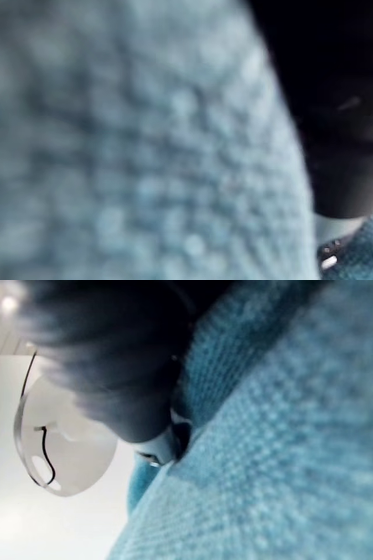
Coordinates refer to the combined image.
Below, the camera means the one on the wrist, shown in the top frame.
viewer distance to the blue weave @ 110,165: 3.9 cm
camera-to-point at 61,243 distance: 3.6 cm
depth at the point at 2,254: 3.4 cm
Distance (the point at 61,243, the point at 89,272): 0.6 cm
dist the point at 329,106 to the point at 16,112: 6.5 cm
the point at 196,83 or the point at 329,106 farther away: The point at 329,106
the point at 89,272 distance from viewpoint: 3.5 cm
